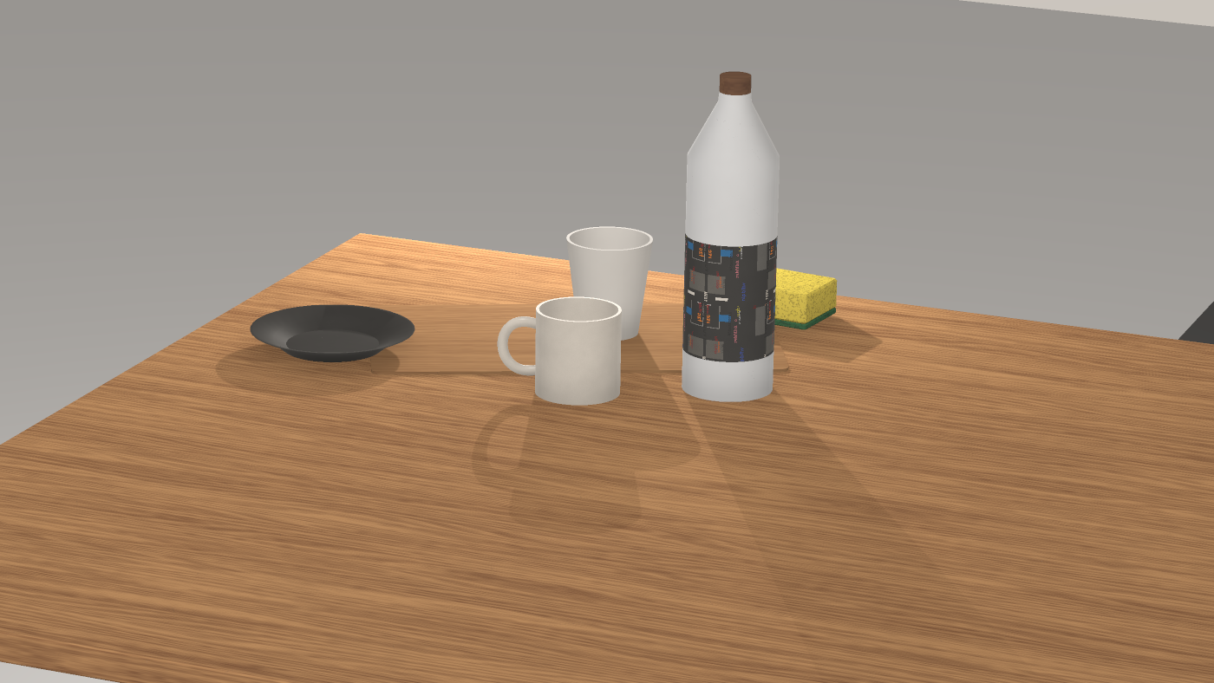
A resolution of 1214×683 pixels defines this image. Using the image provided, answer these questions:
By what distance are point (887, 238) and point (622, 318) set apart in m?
2.889

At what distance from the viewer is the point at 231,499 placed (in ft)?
12.348

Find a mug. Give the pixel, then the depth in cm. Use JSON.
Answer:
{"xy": [571, 350], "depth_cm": 401.9}

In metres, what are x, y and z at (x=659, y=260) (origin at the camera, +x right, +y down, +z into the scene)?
(0.086, -0.133, 6.917)

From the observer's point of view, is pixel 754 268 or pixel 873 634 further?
pixel 754 268

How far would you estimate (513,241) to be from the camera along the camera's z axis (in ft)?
22.995

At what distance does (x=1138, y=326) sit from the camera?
6.614m

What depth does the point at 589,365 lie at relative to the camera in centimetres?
402.4

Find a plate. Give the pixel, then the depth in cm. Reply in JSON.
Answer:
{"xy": [332, 331], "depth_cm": 422.2}

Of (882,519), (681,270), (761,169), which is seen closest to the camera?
(882,519)

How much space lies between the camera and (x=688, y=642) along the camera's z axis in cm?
345.3

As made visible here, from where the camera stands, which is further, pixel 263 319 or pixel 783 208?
pixel 783 208

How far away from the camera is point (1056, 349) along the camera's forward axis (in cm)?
422.9

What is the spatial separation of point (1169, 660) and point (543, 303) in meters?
0.868

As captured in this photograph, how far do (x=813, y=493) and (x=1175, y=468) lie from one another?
0.347 metres

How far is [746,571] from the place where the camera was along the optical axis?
3.612m

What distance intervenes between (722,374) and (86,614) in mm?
797

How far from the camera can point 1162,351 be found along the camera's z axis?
4230 mm

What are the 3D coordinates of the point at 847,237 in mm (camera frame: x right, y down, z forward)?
(402, -175, 7068)
